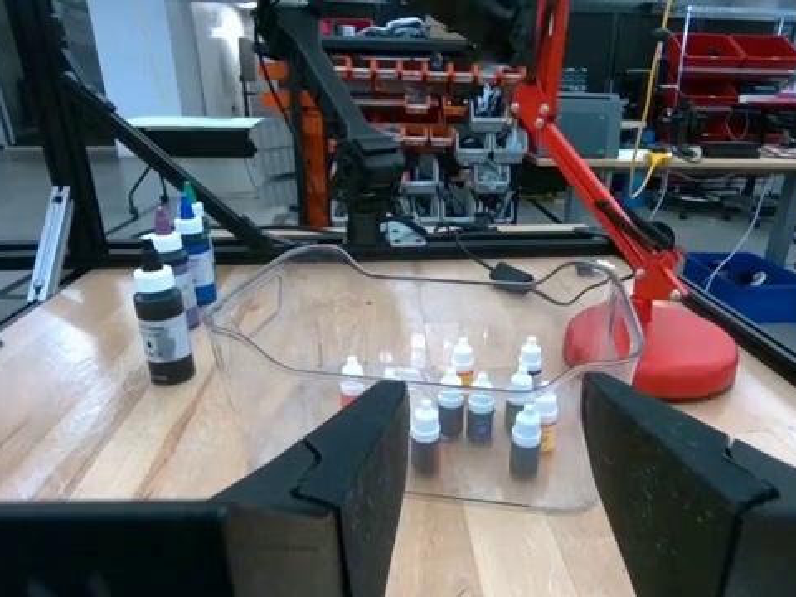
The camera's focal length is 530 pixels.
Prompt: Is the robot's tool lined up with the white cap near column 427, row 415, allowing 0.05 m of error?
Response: No.

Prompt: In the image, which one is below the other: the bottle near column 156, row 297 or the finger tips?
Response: The finger tips.

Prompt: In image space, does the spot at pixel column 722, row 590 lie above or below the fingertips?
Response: Below.

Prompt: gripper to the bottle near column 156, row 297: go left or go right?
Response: Left.

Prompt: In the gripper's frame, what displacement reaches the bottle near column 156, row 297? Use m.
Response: 0.238 m left, 0.088 m down, 0.296 m forward.

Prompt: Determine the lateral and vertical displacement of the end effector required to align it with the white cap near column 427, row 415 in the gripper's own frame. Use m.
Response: 0.020 m left, 0.107 m down.

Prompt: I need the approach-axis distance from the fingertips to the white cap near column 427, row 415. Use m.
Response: Around 0.159 m.

